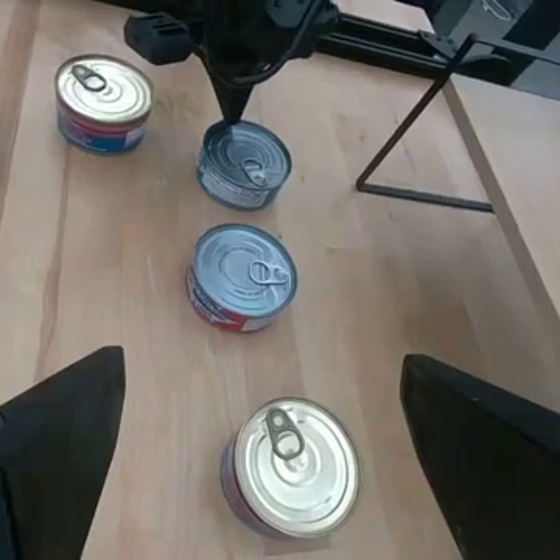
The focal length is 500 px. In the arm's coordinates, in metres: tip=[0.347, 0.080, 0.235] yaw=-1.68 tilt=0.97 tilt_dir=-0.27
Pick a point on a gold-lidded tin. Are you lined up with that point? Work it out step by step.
Gold-lidded tin: pixel (293, 465)
Going straight down, the gripper lands at: (148, 526)
Error right in the picture: about 0.083 m
Error up in the picture: about 0.033 m
Picture right, in the arm's axes = (cos(yaw), sin(yaw)) = (cos(-1.68), sin(-1.68)) = (-0.109, -0.994)
Picture up, in the arm's axes = (-sin(yaw), cos(yaw)) = (0.994, -0.109)
Move = error right * picture right + error up * picture up = 0.083 * (-0.109, -0.994) + 0.033 * (0.994, -0.109) = (0.024, -0.086) m
Target = tip + move = (0.347, 0.080) + (0.024, -0.086) = (0.371, -0.006) m
Length of the move = sqrt(0.024^2 + (-0.086)^2) = 0.089 m
Lined up (within 0.02 m)? 0.089 >= 0.02, so no
